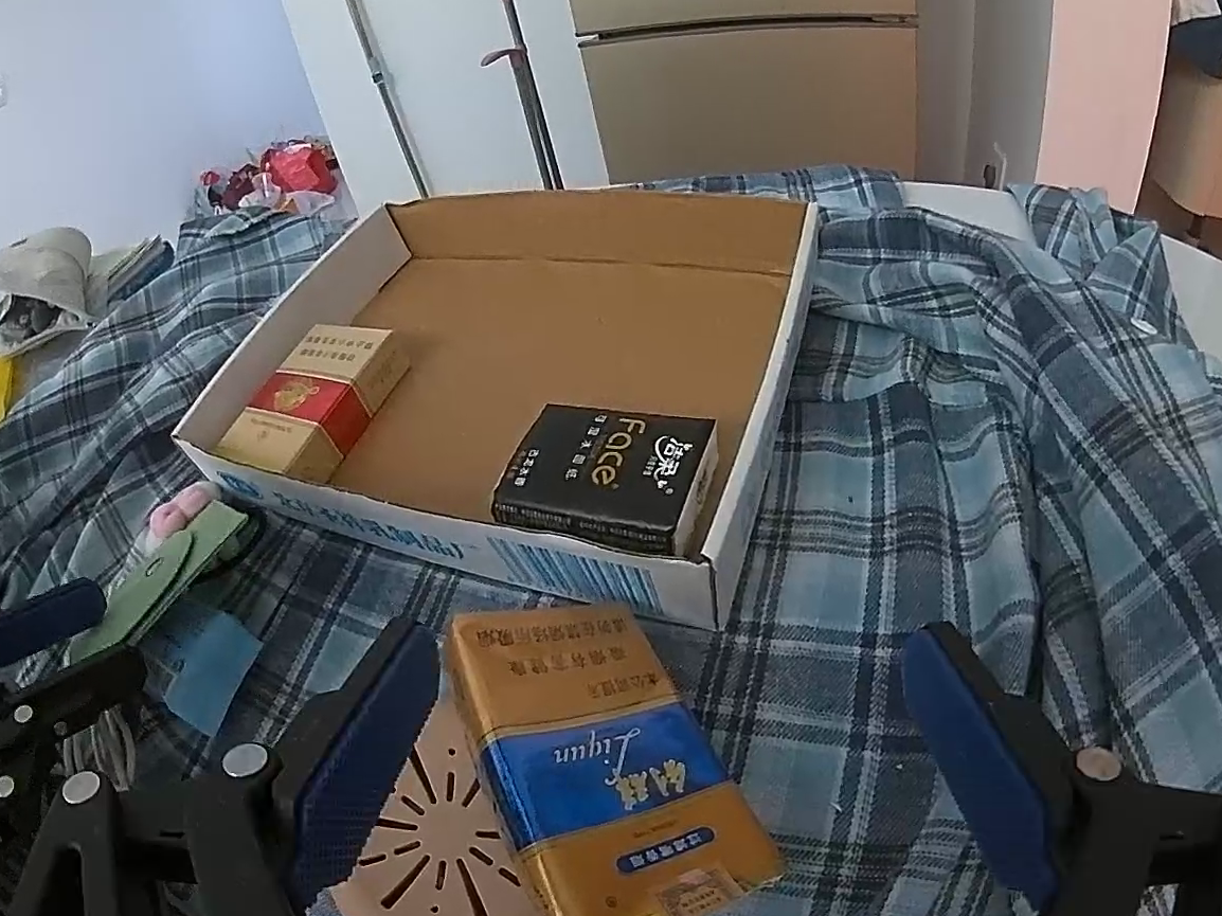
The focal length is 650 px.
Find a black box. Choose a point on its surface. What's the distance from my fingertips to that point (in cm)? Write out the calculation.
Where the fingertips would meet: pixel (670, 628), depth ≈ 12.9 cm
Black box: pixel (624, 480), depth ≈ 20.0 cm
Forward = object depth - fingertip depth = 20.0 - 12.9 = 7.1 cm
Right of the fingertips ≈ -1.4 cm
Down from the fingertips ≈ -2.7 cm
Total distance = √(forward² + right² + down²) = √(7.1² + (-1.4)² + (-2.7)²) = 7.7 cm
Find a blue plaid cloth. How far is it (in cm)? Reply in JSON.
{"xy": [1012, 446], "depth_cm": 20.1}
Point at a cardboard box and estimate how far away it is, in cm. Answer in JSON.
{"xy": [670, 303], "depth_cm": 29.2}
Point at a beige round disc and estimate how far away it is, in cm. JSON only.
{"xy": [435, 896], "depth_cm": 12.6}
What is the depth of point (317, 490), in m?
0.19
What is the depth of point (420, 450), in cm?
25.3
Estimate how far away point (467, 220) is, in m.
0.33
